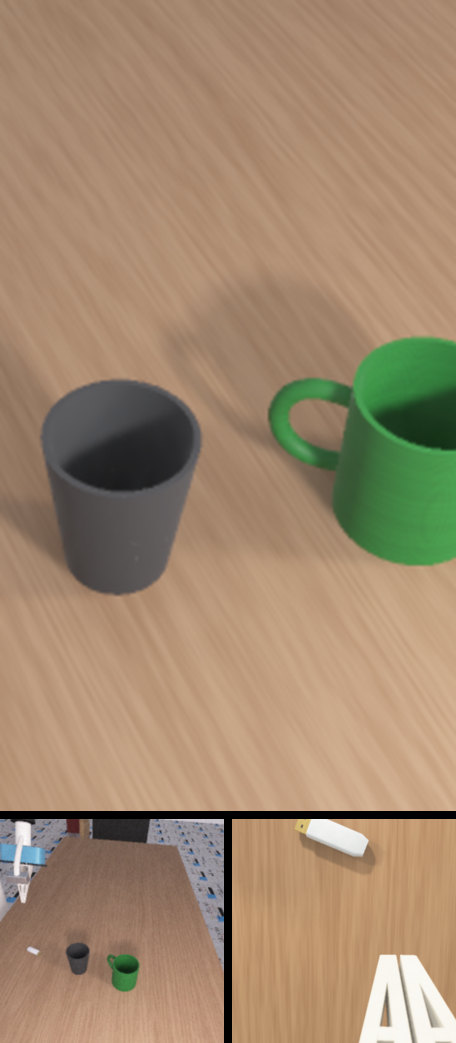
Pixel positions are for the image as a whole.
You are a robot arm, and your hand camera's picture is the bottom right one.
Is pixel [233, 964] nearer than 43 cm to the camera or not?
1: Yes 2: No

1

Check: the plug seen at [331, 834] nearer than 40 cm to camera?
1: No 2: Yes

2

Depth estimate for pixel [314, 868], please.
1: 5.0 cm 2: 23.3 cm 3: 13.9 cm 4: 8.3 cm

2

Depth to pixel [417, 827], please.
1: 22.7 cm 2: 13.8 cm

1

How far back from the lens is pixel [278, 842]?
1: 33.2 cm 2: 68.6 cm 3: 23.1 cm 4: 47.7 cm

3

